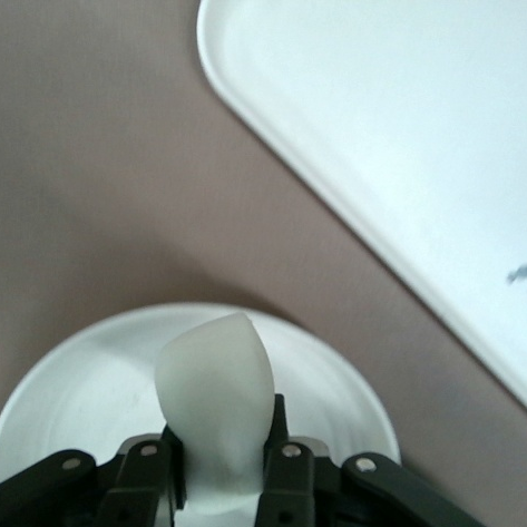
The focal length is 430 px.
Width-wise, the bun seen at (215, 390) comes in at 31 mm.
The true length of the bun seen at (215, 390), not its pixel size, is 51 mm.
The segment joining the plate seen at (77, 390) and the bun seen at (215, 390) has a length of 106 mm.
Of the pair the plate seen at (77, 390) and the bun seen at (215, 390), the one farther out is the plate.
